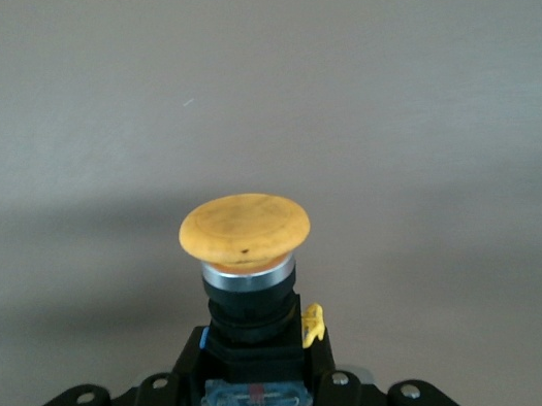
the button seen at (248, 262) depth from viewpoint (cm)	11.9
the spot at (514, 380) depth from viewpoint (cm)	31.3
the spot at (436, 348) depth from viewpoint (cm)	31.8
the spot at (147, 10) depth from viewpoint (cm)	31.5
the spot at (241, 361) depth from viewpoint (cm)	12.9
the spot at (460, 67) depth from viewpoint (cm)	29.3
